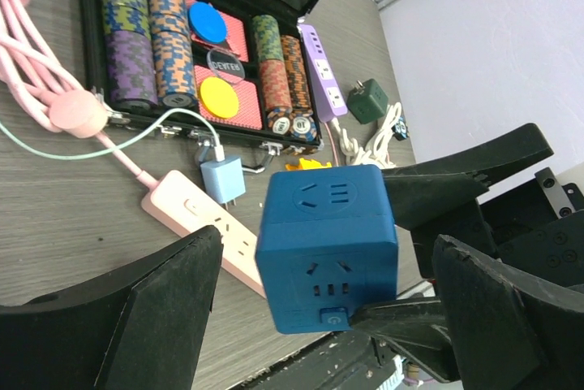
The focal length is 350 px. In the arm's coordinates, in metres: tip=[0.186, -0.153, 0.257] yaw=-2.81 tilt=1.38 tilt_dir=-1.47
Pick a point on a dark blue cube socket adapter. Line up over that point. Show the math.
Dark blue cube socket adapter: pixel (326, 248)
Spot straight below the gripper: (327, 239)
Error right in the picture ~ -0.005 m
Error up in the picture ~ -0.005 m
Picture right, in the arm's axes = (cos(yaw), sin(yaw)) = (cos(-2.81), sin(-2.81)) = (-0.946, -0.326)
Picture up, in the arm's axes = (-sin(yaw), cos(yaw)) = (0.326, -0.946)
Move = error right * picture right + error up * picture up = -0.005 * (-0.946, -0.326) + (-0.005) * (0.326, -0.946) = (0.003, 0.006) m
New position = tip + move = (0.186, -0.153) + (0.003, 0.006) = (0.189, -0.147) m
Length of the move = sqrt(0.003**2 + 0.006**2) = 0.007 m
Lined up already (within 0.02 m)? 0.007 < 0.02, so yes
